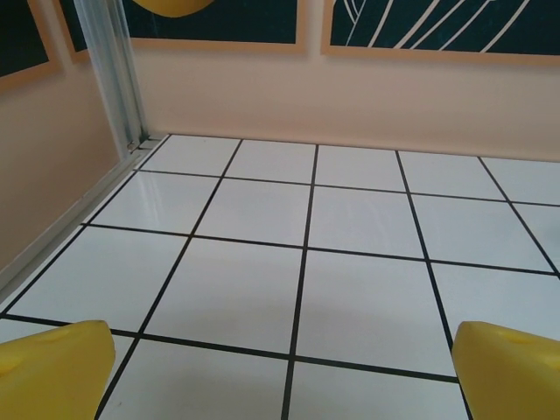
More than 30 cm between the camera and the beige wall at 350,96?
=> yep
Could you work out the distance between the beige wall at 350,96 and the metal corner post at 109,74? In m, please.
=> About 0.311 m, straight-line.
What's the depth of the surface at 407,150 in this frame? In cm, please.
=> The surface at 407,150 sits about 47.1 cm away.
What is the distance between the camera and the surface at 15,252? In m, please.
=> Close to 0.304 m.
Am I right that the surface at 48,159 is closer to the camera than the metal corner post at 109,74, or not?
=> yep
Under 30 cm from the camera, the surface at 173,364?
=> yep
